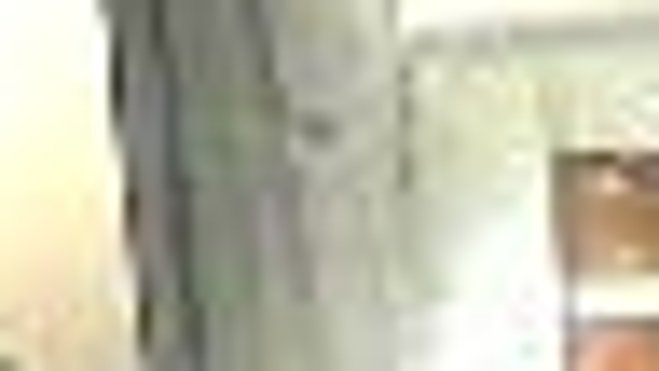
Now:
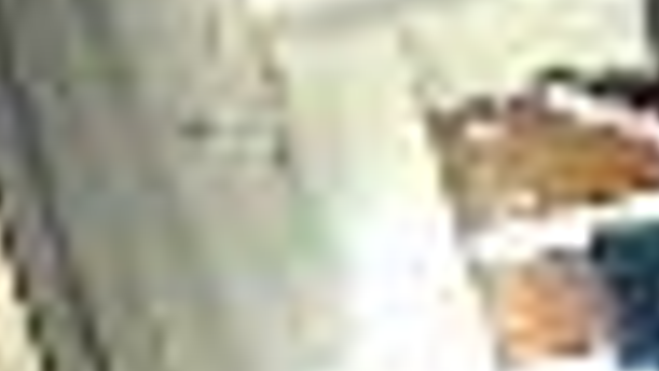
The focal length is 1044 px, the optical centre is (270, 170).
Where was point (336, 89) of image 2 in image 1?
[466, 117]
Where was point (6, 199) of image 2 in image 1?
[134, 169]
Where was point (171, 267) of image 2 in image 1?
[280, 267]
